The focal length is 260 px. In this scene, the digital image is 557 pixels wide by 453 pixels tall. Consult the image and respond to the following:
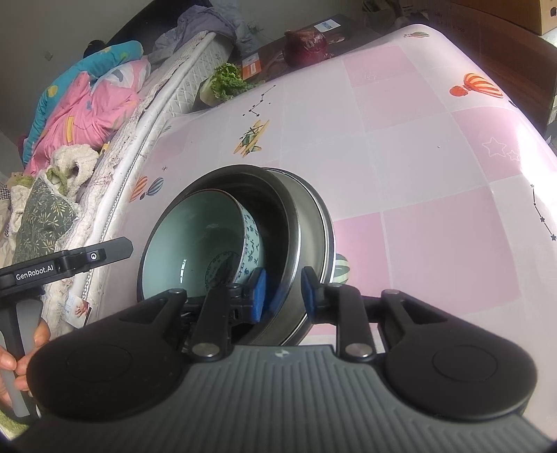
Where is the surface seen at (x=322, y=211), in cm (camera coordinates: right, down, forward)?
(2.8, -0.1, 17.8)

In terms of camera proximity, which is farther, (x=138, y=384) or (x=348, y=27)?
(x=348, y=27)

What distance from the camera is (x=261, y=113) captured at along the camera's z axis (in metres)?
0.385

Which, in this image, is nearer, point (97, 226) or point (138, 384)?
point (138, 384)

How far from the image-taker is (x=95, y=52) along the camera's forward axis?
3.957 feet

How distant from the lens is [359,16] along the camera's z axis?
1315 mm

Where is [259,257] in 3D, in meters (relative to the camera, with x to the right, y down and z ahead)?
(-0.013, 0.026, 0.151)

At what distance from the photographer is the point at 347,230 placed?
0.717 ft

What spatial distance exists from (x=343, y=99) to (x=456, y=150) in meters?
0.168

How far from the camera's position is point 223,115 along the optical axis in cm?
44.3

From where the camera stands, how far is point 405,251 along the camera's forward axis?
0.608 ft

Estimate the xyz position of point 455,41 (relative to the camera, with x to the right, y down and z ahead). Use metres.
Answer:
(0.627, -0.619, 0.626)

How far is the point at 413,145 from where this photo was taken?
9.05 inches

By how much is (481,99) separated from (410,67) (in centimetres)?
12.0

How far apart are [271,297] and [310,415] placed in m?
0.105

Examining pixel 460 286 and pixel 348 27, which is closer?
pixel 460 286

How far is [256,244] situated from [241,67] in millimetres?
733

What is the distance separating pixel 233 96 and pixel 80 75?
25.93 inches

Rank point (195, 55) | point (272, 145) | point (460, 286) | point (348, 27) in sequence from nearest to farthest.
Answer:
point (460, 286) < point (272, 145) < point (348, 27) < point (195, 55)

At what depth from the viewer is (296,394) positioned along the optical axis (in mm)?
43

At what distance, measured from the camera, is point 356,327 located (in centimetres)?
6.7

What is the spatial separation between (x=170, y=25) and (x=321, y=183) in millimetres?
1829

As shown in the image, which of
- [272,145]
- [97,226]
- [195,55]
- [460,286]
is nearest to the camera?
[460,286]
